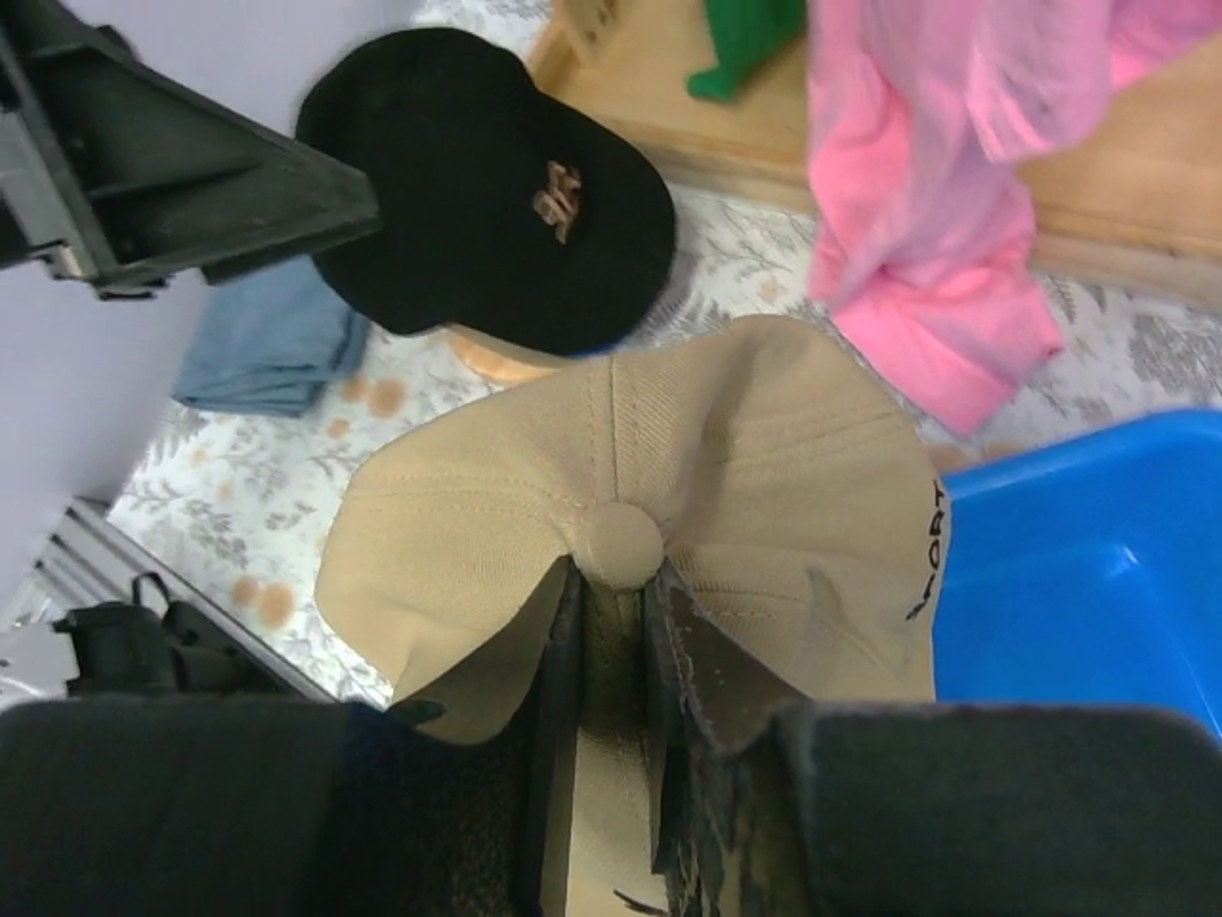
Q1. What's the actual width across the black cap? Reply in plain English.
A1. Just about 0.248 metres.

Q2. Tell me how far it is between the black cap at pixel column 527, row 234 and the tan embroidered emblem at pixel column 558, row 205. Reply in plain English.
A2. That's roughly 0.027 metres.

